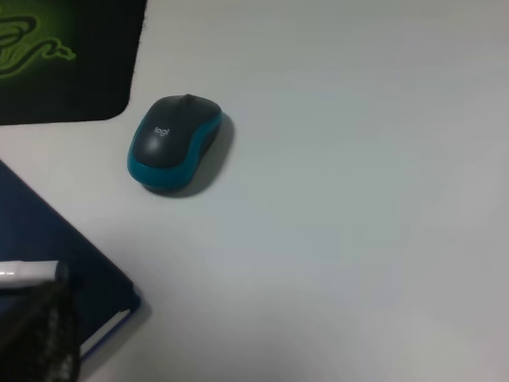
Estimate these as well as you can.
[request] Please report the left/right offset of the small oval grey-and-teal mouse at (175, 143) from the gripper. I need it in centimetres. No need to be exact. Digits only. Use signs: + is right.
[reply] -8
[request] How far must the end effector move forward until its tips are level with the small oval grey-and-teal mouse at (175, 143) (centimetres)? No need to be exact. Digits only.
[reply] 31
